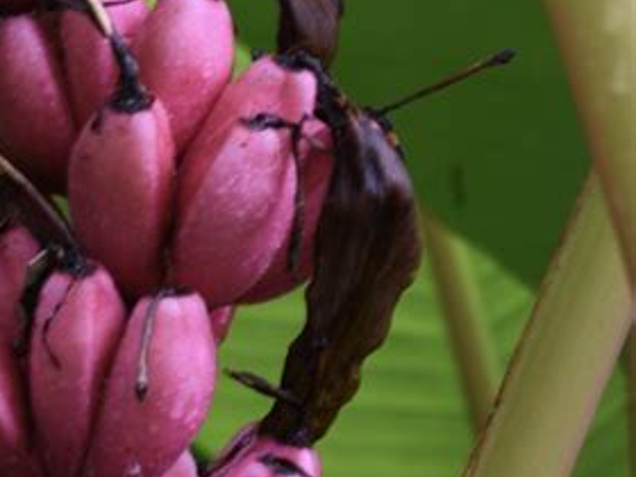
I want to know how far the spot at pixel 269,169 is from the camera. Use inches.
Roughly 25.8 inches from the viewpoint.
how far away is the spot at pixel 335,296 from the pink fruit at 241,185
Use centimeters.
The distance is about 3.1 centimeters.
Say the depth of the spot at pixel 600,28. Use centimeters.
Roughly 55.4 centimeters.
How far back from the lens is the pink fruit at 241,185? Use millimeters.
Estimated at 651 millimeters.
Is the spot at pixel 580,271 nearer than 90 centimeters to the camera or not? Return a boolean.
True
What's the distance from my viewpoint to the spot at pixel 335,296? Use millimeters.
Roughly 659 millimeters.
